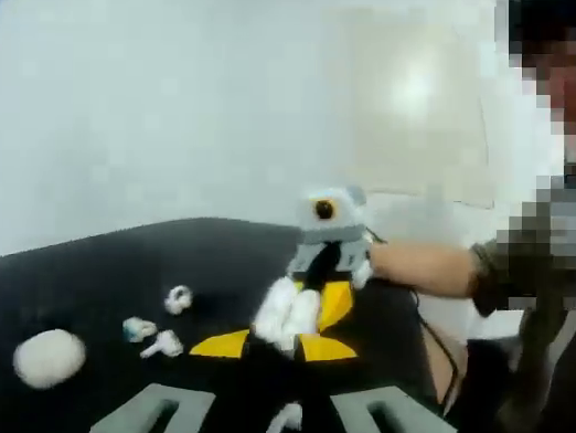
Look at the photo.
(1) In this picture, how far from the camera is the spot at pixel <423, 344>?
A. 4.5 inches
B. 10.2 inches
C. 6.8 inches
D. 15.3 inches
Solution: C
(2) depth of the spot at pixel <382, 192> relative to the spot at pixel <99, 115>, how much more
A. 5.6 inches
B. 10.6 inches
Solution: B
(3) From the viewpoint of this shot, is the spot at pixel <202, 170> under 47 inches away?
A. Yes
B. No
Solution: A
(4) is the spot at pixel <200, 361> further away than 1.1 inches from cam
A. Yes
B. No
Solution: A
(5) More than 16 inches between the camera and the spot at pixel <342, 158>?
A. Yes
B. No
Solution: A
